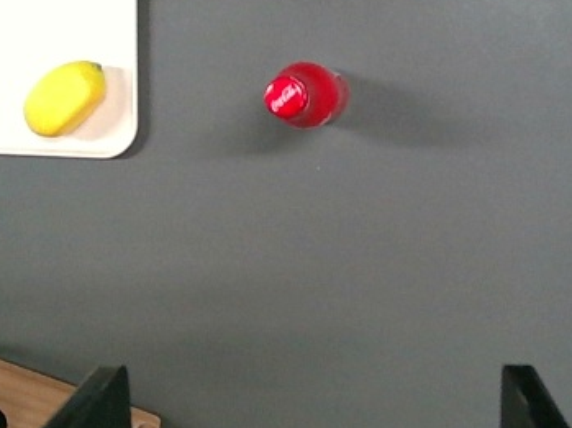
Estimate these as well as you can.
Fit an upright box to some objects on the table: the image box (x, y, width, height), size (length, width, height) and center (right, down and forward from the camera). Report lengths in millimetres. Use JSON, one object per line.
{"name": "red bottle", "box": [264, 61, 85, 67], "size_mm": [47, 46, 155], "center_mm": [24, -98, 509]}

